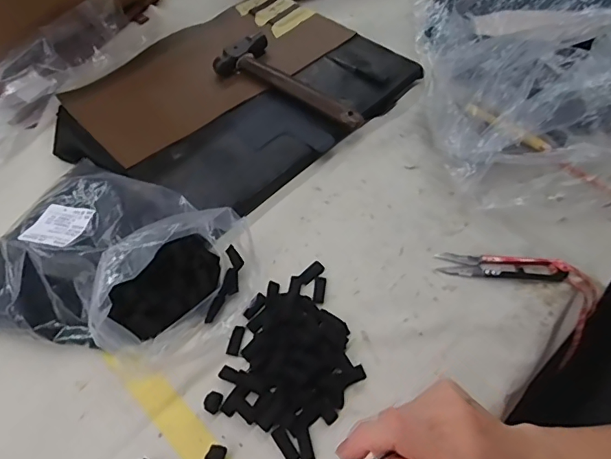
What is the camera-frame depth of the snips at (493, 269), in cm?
39.6
